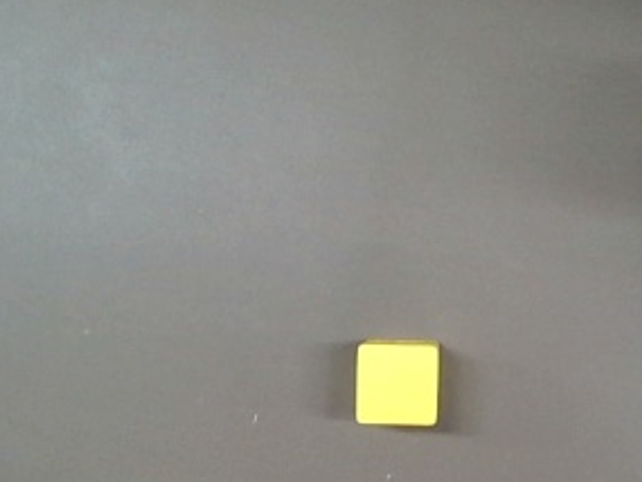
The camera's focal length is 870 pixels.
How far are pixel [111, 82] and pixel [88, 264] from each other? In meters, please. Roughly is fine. Approx. 0.12 meters
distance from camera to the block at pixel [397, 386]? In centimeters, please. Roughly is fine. Approx. 52 centimeters
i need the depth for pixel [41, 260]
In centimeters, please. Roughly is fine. Approx. 61 centimeters
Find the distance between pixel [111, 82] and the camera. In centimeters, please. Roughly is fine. Approx. 61 centimeters
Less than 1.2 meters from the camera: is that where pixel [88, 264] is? Yep
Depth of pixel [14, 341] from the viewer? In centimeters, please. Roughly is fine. Approx. 61 centimeters
